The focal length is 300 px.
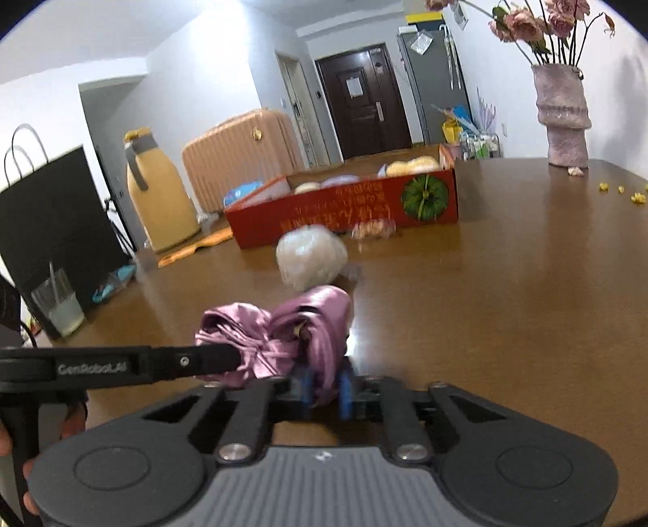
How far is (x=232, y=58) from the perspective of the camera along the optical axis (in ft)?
7.362

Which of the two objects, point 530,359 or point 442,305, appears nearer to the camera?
point 530,359

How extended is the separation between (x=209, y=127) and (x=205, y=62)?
779 millimetres

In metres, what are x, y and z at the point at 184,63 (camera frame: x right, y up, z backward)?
(-1.554, 2.534, -2.327)

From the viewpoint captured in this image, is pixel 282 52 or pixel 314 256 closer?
pixel 314 256

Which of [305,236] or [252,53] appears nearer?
[305,236]

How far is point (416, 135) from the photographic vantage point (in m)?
4.133

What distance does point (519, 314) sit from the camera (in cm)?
18.3

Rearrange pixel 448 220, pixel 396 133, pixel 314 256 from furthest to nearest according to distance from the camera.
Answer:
pixel 396 133 → pixel 448 220 → pixel 314 256

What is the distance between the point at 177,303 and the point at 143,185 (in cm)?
39.7

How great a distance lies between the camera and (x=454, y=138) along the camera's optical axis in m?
2.299

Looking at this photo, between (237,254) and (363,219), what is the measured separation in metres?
0.202

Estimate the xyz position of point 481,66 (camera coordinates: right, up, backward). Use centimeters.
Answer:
(112.3, 162.5, -148.7)

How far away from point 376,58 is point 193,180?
4507 millimetres

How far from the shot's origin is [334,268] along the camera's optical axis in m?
0.275

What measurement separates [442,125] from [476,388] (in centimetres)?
316.2

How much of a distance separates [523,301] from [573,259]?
0.309 feet

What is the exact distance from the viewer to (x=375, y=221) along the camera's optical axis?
36.4cm

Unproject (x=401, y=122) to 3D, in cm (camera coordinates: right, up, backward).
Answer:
(119.8, 266.7, -408.6)

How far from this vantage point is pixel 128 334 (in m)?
0.327

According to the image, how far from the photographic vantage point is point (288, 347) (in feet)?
0.477

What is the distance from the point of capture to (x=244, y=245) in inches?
17.72

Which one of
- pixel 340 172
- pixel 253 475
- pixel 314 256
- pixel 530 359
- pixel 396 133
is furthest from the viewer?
pixel 396 133
